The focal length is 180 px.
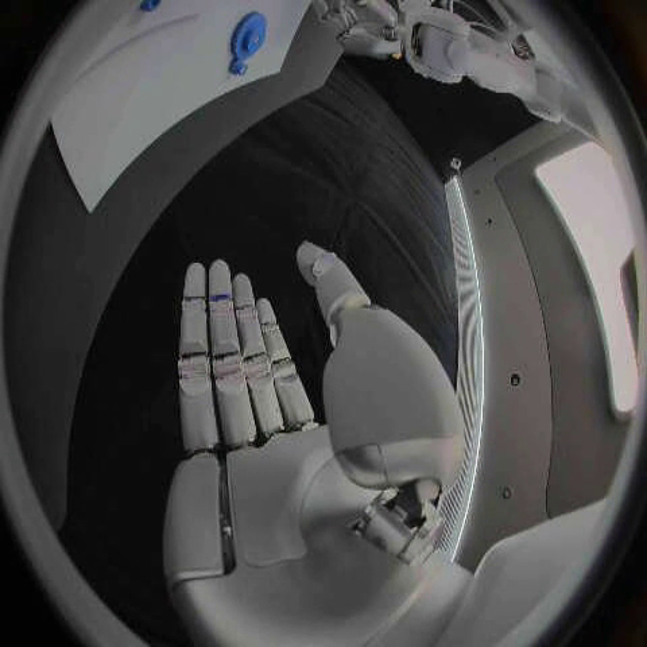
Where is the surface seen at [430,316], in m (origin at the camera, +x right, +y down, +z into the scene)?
(0.868, -0.044, 1.248)

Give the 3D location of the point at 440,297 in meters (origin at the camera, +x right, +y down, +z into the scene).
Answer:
(1.095, -0.187, 1.413)

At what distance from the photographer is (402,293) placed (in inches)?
42.09

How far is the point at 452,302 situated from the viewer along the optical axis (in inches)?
62.42

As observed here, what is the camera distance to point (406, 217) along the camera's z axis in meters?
1.27

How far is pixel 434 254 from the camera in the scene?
1495 millimetres

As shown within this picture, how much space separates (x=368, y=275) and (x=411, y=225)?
2.589 ft

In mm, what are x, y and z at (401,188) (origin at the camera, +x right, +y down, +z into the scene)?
(711, -934, 1306)

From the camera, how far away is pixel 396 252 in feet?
3.60

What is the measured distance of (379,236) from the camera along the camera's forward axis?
1.01m

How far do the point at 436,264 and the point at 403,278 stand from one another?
69.0 cm

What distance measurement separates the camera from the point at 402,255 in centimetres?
113.7

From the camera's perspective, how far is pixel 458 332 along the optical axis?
157.4 cm

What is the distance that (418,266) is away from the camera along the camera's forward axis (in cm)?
125.2
